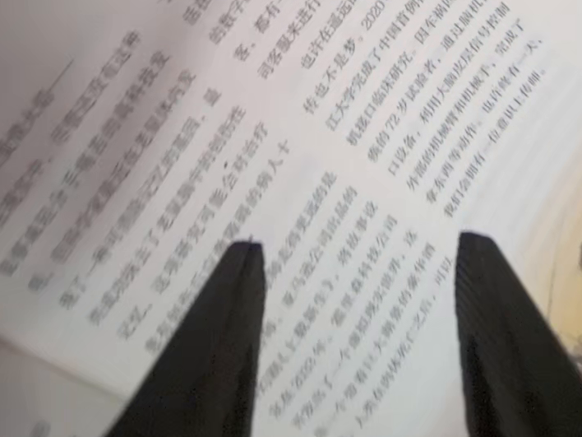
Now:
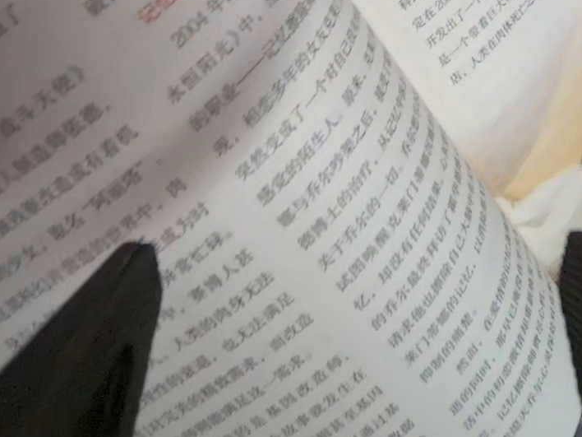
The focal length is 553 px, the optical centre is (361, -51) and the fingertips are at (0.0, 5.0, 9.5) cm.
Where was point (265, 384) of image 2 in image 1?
out of view
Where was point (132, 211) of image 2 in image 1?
out of view
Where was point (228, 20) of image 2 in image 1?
out of view
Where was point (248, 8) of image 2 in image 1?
out of view
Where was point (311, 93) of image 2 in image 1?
out of view
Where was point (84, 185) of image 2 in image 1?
out of view
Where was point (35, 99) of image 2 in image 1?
out of view
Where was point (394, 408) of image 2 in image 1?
out of view
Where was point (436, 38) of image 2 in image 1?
[304, 416]
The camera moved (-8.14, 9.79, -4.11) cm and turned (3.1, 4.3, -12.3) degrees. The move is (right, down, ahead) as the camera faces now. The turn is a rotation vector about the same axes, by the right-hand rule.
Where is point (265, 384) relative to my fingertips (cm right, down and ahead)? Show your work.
Match in image 1: out of view, so can't triangulate
Estimated depth ~ 14.7 cm
Right of the camera ~ -2.6 cm
Down from the camera ~ 10.8 cm
From the fingertips = (right, down, depth) - fingertips = (-2.6, 10.8, 14.7) - (0.0, 5.0, 9.5) = (-2.6, 5.8, 5.2) cm
Is that point where the fingertips would close? no
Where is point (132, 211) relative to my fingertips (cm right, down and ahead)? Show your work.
Match in image 1: out of view, so can't triangulate
Estimated depth ~ 13.0 cm
Right of the camera ~ -5.4 cm
Down from the camera ~ 5.8 cm
From the fingertips = (right, down, depth) - fingertips = (-5.4, 5.8, 13.0) - (0.0, 5.0, 9.5) = (-5.4, 0.8, 3.5) cm
Is that point where the fingertips would close? no
